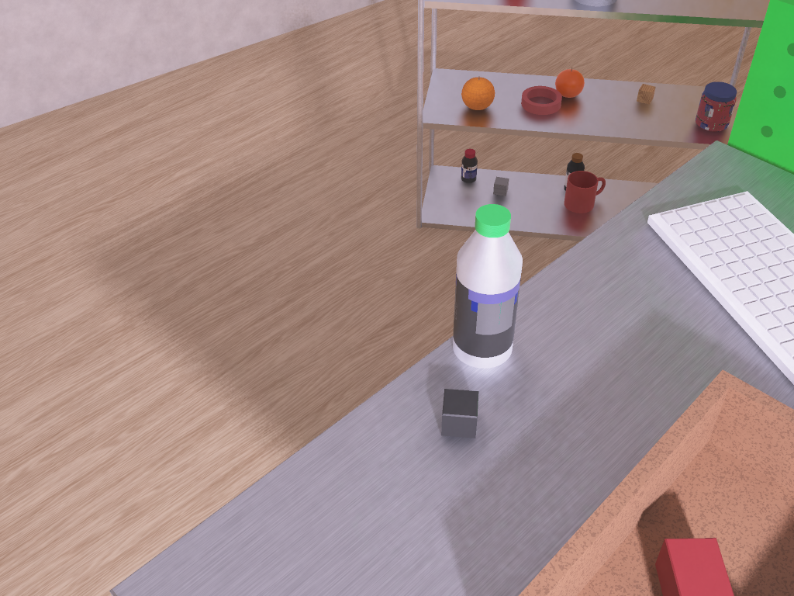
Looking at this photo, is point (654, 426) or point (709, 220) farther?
point (709, 220)

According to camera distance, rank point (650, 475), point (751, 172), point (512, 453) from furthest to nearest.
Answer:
point (751, 172), point (512, 453), point (650, 475)

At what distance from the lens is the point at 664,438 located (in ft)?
2.23

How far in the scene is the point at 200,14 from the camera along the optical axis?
118.34 inches

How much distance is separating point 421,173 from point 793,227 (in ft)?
4.55

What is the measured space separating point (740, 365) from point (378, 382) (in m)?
1.25

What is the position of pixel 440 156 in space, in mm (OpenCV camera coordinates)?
(133, -430, 2669)

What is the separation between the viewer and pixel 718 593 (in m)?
0.62

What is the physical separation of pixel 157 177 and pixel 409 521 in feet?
6.87

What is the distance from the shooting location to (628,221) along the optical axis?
995 millimetres

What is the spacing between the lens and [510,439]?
2.542ft

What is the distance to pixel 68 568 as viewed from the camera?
1.68 metres

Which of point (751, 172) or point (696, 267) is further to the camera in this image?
point (751, 172)

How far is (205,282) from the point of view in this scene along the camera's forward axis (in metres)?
2.27

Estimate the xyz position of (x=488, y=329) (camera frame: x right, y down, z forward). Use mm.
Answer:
(84, 29, 799)

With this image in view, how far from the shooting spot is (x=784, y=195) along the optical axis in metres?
1.03

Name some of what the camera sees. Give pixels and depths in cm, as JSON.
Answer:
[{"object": "block", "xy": [460, 413], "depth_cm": 75.8}]

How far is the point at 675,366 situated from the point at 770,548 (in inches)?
7.75
